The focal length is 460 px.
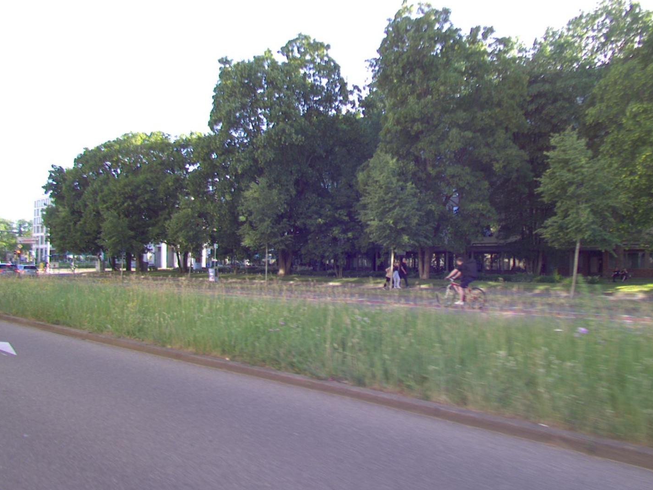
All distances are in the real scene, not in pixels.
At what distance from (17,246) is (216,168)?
125 feet

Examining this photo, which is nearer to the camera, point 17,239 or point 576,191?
point 576,191

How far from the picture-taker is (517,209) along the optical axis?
139ft

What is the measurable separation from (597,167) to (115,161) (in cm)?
4836

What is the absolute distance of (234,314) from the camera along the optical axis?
888 cm

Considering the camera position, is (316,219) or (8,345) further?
(316,219)

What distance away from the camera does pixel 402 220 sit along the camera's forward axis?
77.1 ft

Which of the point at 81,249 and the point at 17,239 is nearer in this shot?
the point at 81,249

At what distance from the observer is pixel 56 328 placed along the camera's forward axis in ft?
30.6

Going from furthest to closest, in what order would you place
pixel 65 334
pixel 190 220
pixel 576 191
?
pixel 190 220 → pixel 576 191 → pixel 65 334

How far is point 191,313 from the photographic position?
27.1 ft

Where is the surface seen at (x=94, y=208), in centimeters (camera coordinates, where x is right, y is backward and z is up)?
(-2380, -4798, 365)

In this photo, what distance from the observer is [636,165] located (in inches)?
811

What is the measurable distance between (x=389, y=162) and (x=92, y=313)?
1788cm

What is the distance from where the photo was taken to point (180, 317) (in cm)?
904

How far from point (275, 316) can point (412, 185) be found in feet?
69.8

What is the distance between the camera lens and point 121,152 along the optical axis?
50.9m

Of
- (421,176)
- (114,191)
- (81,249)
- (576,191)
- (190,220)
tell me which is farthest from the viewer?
(81,249)

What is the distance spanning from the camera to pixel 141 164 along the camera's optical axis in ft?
160

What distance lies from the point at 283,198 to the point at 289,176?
2810mm

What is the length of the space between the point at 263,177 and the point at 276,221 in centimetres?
370

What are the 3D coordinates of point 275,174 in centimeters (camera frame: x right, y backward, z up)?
(-371, -3388, 499)

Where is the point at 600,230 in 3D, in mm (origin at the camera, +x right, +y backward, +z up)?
(11361, -18777, 582)
